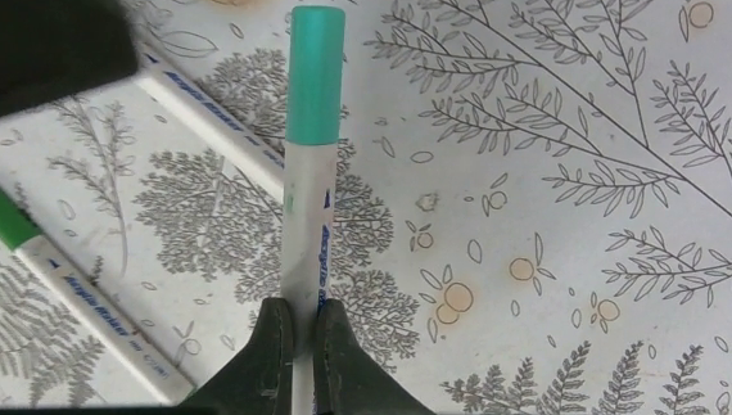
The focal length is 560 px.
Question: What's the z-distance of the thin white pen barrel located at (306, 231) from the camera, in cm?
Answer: 13.3 centimeters

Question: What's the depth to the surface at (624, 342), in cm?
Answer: 20.5 centimeters

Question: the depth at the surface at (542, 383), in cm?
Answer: 20.9 centimeters

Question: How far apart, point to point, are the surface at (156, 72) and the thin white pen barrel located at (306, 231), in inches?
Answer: 3.7 inches

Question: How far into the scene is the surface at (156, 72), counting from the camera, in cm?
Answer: 18.7 centimeters

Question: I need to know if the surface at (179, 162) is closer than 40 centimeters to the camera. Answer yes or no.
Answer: yes

